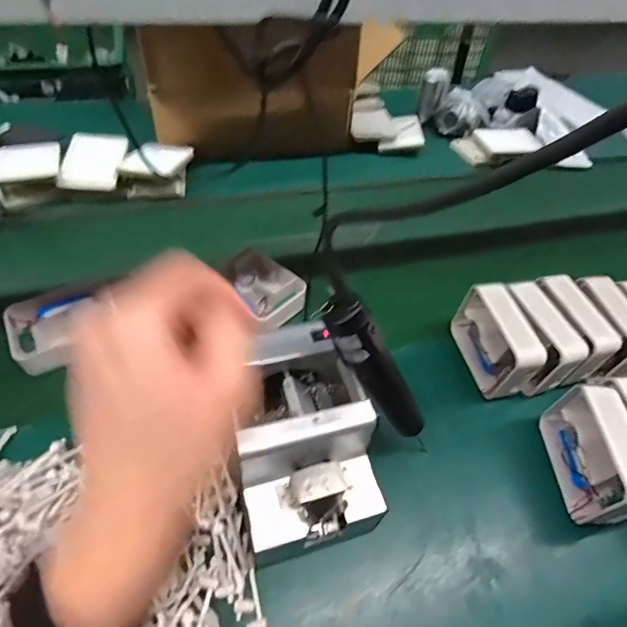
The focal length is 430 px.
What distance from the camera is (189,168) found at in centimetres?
83.0

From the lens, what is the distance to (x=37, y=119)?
3.083 feet

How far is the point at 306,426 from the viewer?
36.6 centimetres

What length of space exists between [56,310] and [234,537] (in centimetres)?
38.9

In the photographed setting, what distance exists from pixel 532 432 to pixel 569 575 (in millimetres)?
153

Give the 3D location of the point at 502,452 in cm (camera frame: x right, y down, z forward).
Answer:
(22.7, 16.7, 51.5)

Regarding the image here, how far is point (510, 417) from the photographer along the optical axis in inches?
21.59

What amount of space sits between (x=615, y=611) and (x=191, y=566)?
0.419m

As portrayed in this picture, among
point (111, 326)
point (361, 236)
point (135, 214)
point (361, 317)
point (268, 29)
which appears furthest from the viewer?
point (361, 236)

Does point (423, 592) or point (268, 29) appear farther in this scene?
point (423, 592)

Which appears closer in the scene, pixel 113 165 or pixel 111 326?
pixel 111 326

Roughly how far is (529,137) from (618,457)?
0.775 m

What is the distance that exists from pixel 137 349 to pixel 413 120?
0.992m

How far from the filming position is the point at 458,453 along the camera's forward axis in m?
0.513

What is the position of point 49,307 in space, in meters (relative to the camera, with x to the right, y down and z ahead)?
(-0.360, -0.008, 0.583)

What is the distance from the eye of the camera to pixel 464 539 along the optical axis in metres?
0.454

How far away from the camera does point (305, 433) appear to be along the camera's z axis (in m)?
0.366

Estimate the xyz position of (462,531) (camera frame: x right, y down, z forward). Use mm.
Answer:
(160, 234, 459)

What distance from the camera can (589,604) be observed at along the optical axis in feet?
1.397

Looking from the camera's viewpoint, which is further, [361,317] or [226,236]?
[226,236]

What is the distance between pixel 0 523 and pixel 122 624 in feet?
1.073

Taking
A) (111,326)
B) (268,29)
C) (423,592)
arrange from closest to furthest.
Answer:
(111,326) < (268,29) < (423,592)

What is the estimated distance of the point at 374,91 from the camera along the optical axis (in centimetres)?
102.4
